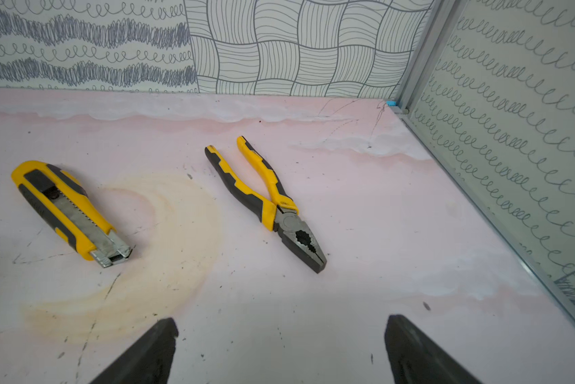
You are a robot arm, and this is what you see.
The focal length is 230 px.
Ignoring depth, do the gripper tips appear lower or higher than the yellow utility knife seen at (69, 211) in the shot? Lower.
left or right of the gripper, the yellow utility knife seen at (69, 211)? left
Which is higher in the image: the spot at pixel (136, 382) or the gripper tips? The gripper tips.
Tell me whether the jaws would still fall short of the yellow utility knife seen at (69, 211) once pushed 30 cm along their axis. No.
